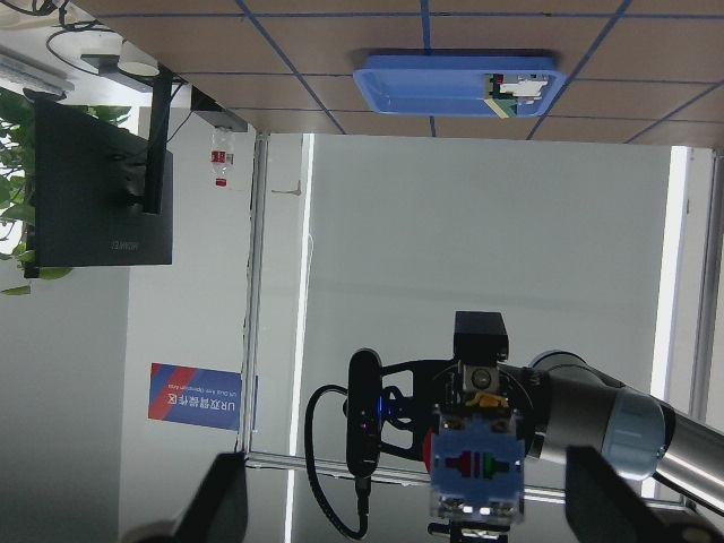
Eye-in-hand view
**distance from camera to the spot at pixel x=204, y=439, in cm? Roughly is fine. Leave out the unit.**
255

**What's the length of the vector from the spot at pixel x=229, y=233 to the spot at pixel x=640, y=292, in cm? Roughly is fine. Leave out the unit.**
188

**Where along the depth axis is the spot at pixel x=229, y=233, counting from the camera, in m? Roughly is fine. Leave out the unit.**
2.51

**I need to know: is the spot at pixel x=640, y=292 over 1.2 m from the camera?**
Yes.

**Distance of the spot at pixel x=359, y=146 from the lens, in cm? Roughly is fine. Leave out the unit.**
247

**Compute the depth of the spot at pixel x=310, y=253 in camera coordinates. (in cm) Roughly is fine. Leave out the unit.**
252

